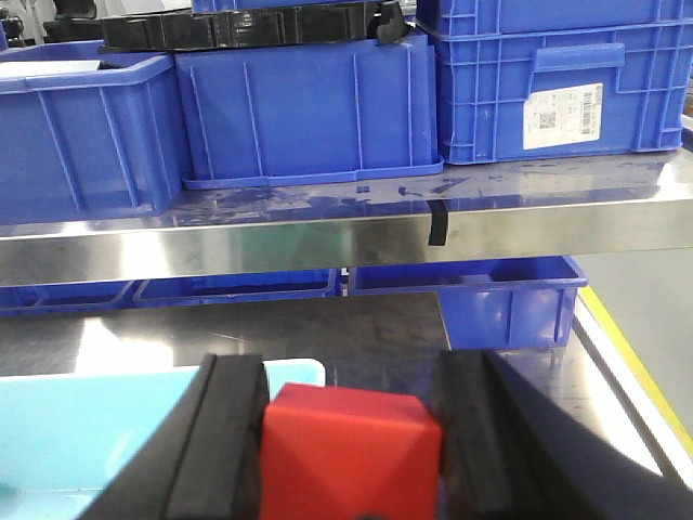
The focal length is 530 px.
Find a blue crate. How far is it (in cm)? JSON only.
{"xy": [340, 113], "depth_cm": 70.3}
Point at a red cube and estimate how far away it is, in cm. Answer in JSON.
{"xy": [348, 454], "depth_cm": 9.9}
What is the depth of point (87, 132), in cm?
60.3
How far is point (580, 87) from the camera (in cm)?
69.9
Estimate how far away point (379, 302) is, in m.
0.606
